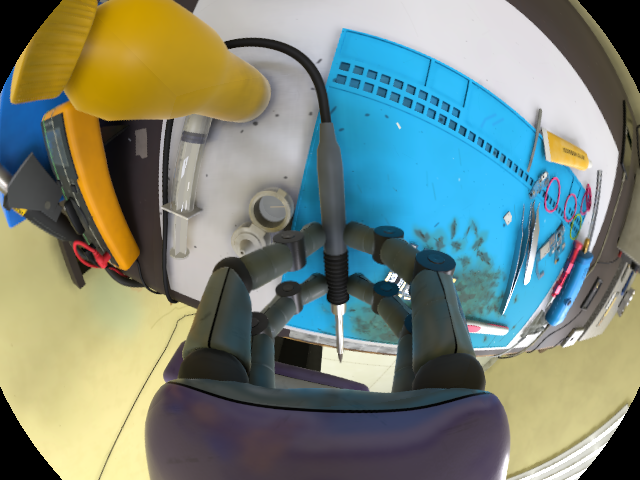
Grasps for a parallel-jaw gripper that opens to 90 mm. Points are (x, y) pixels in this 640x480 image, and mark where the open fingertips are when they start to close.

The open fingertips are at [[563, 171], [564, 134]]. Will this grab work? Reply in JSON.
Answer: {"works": true}

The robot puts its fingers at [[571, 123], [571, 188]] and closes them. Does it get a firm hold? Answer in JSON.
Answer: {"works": true}

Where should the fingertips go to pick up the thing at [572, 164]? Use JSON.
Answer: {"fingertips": [[563, 179], [564, 126]]}

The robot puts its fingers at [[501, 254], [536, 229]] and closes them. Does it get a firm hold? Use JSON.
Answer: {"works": false, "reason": "blocked"}

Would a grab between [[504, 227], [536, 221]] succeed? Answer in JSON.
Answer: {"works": false, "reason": "off_balance"}

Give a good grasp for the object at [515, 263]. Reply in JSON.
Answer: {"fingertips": [[503, 271], [523, 264]]}

